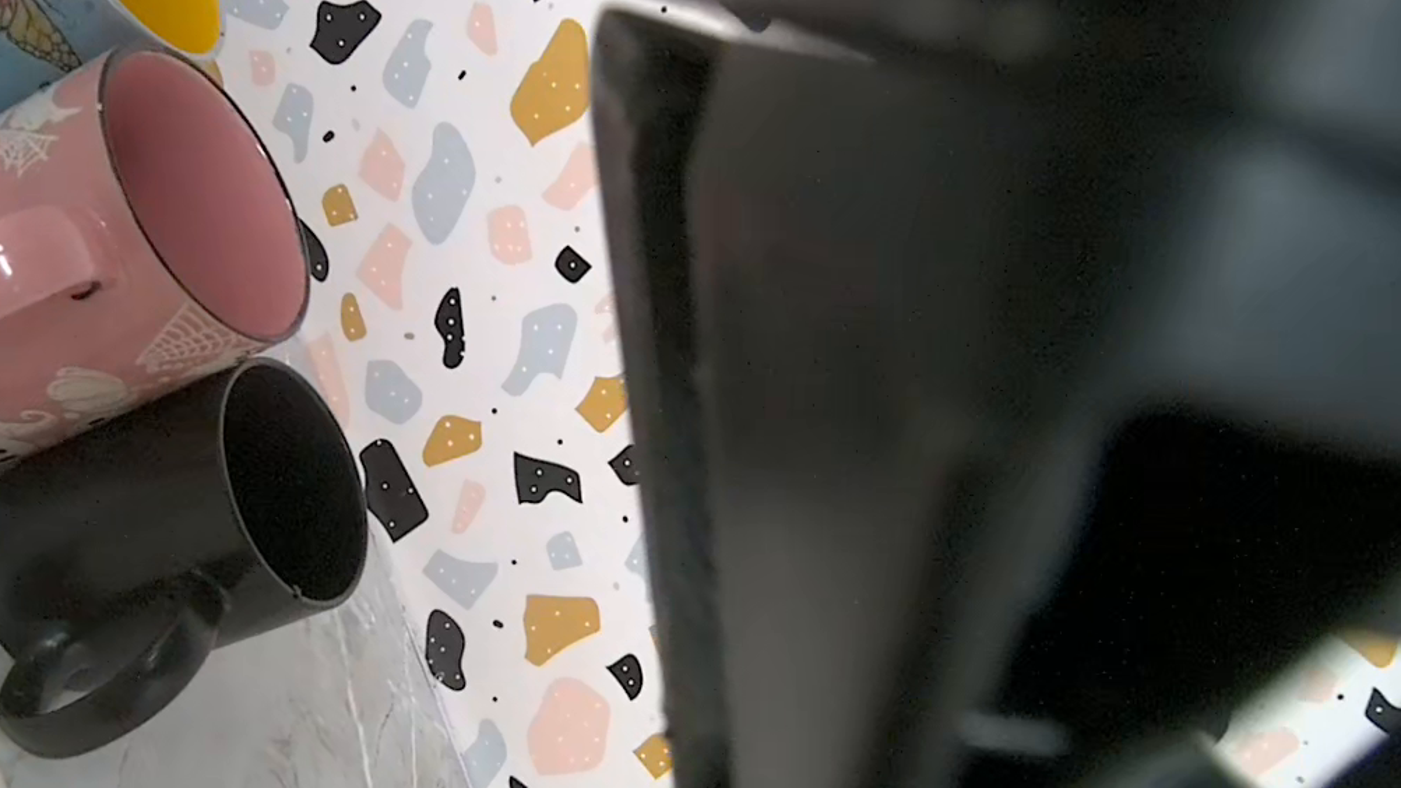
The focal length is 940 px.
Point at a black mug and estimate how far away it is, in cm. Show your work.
Pixel: (165, 537)
Edges: (95, 427), (209, 655)
Span in the image = √((209 − 95)² + (655 − 427)²) = 255 px
Real span ≈ 7.7 cm
Distance = focal length × real span ÷ span in the image = 940 × 7.7 ÷ 255 = 28.4 cm
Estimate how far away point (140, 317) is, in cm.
25.0
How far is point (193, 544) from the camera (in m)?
0.28
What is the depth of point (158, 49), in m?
0.27
